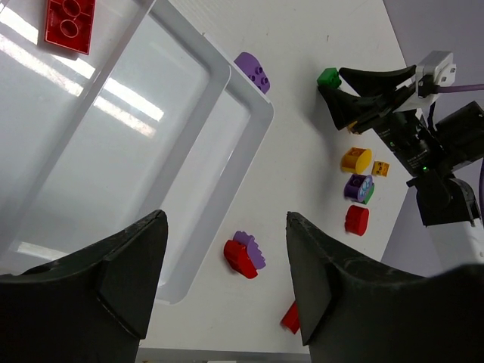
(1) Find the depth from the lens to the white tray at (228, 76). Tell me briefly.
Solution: Approximately 32.6 cm.
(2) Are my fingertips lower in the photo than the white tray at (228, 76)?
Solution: Yes.
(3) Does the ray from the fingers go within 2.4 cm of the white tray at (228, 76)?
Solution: no
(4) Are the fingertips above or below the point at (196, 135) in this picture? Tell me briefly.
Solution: In the picture, the fingertips are below the point at (196, 135).
